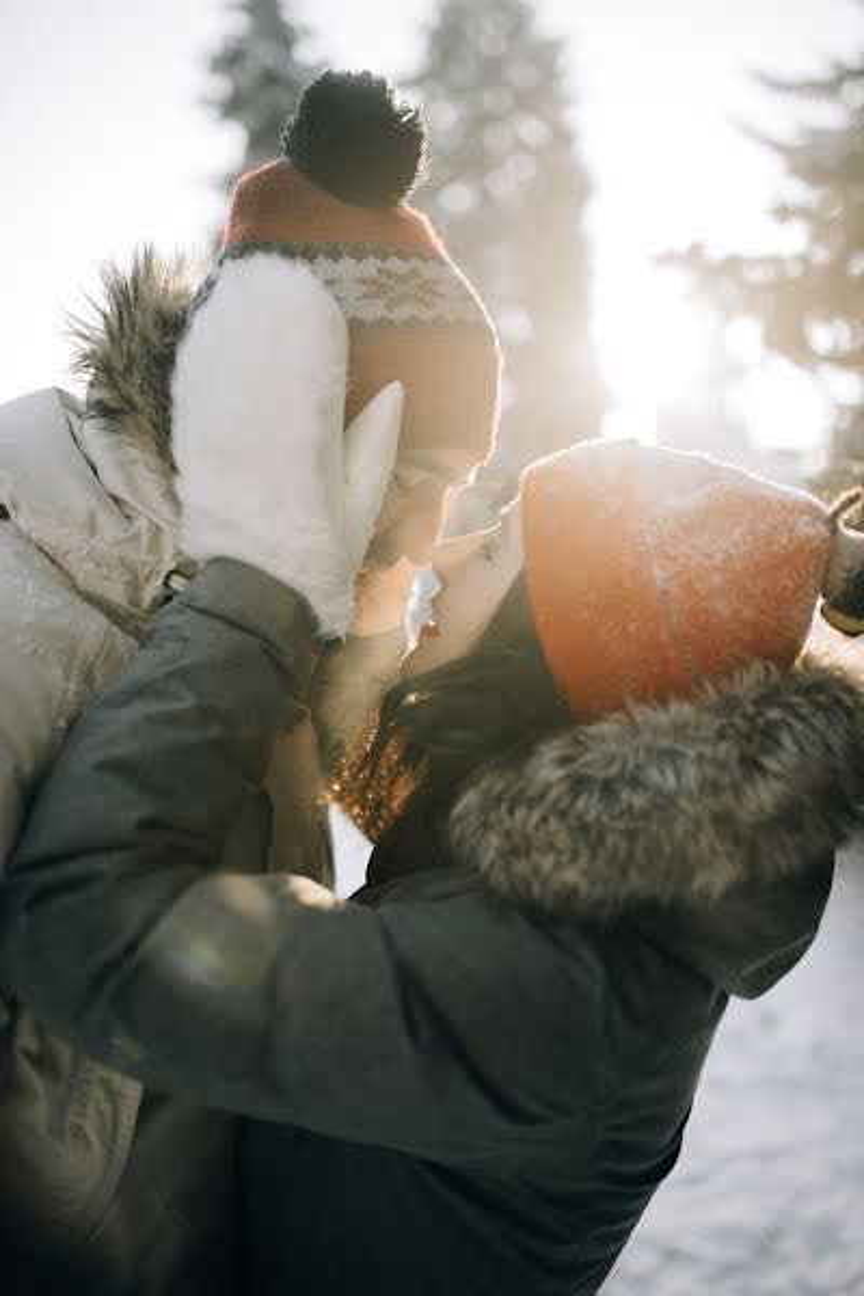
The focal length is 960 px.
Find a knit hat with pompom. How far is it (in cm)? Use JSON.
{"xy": [374, 258], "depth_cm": 66.5}
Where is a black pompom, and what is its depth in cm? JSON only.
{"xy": [357, 139], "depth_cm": 65.8}
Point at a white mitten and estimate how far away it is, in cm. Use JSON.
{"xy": [277, 435], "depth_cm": 54.9}
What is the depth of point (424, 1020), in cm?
47.2
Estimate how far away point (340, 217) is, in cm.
66.7
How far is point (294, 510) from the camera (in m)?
0.547
